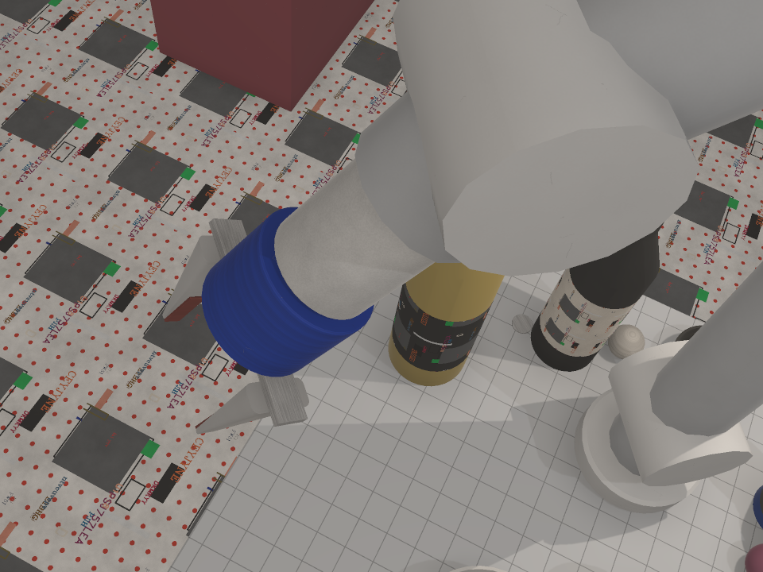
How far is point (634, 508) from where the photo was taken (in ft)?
2.74

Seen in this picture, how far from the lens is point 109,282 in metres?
1.88

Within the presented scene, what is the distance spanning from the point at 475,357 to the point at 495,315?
0.194 feet

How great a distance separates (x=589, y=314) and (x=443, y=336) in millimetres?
148

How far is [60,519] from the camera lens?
1.62 meters

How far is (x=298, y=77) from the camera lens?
6.923 feet

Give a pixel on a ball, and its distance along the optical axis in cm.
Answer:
(626,341), 90.6 cm

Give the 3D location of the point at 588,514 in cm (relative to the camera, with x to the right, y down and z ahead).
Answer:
(21.2, 23.4, 84.5)

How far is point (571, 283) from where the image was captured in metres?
0.80

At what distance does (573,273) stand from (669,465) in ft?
0.65

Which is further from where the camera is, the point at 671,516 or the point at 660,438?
the point at 671,516

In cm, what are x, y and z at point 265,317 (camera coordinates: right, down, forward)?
(-5.8, 1.6, 41.2)

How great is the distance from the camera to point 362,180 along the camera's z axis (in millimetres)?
358

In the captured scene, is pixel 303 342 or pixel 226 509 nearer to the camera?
pixel 303 342

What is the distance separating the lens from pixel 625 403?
2.553ft

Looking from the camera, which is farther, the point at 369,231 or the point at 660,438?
the point at 660,438

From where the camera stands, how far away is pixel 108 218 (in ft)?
6.44

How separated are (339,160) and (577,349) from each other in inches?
52.72
